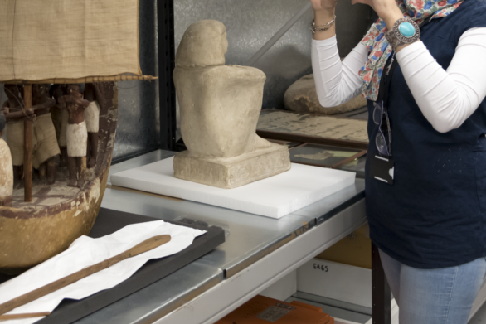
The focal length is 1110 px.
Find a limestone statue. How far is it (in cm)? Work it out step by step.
Pixel: (221, 114)
Edges: (196, 22), (240, 186)
Apparent span = sqrt((240 - 196)^2 + (186 - 22)^2) = 170 px
True span ≈ 44.5 cm
Distance from the camera = focal length * true span / apparent span = 1110 * 44.5 / 170 = 290.6 cm
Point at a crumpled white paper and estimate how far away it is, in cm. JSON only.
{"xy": [43, 276], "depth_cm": 210.4}
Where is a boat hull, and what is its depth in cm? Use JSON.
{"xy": [17, 221], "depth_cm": 205.5}
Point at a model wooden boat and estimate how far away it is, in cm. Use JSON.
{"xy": [26, 44], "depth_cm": 242.7}
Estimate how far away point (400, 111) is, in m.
2.614
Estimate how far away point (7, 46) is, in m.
2.430
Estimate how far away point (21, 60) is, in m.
2.413
